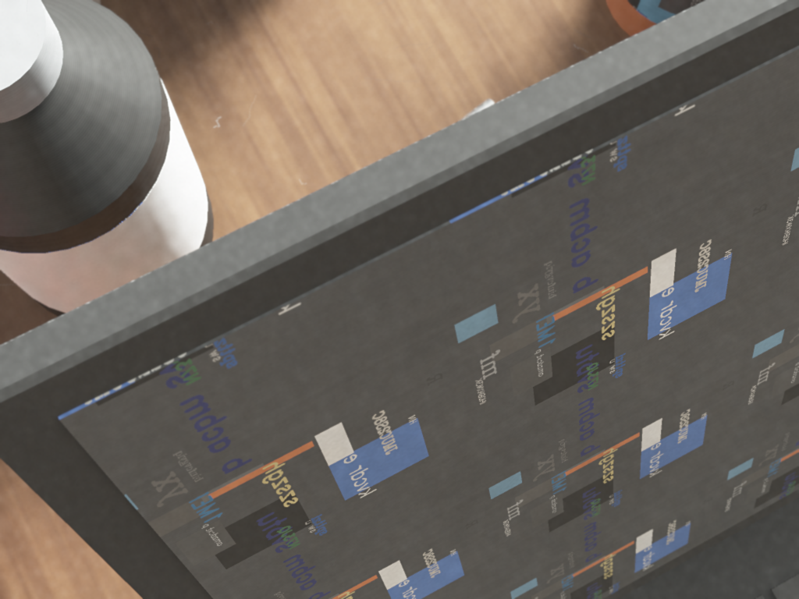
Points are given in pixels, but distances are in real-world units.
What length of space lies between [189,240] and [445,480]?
0.14 meters

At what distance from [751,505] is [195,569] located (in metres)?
0.17

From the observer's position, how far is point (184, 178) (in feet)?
1.01

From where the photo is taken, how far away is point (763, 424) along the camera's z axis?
27.1 centimetres

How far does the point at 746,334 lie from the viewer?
22.9 centimetres

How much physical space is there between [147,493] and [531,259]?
65 millimetres

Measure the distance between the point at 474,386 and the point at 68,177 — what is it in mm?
117

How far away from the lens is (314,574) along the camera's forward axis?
0.22 metres

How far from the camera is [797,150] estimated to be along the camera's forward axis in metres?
0.18

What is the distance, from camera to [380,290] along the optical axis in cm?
16.0

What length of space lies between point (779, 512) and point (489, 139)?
0.714ft

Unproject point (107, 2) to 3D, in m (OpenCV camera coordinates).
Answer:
(-0.094, -0.096, 0.381)

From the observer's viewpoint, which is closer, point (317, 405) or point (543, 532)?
point (317, 405)

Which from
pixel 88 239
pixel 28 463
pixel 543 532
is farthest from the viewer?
pixel 88 239

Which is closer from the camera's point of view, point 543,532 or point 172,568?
point 172,568

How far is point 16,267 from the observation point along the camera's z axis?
29.5 cm

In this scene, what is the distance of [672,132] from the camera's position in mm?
165

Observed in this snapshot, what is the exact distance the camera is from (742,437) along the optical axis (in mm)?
271

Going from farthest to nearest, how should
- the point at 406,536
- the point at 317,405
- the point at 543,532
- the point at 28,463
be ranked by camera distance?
the point at 543,532
the point at 406,536
the point at 317,405
the point at 28,463

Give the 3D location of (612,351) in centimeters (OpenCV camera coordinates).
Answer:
(3.7, 0.9, 20.7)

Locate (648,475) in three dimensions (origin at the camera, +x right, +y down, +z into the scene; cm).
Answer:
(5.5, 3.9, 26.1)

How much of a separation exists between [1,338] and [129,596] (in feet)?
0.28

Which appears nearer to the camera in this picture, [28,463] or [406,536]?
[28,463]
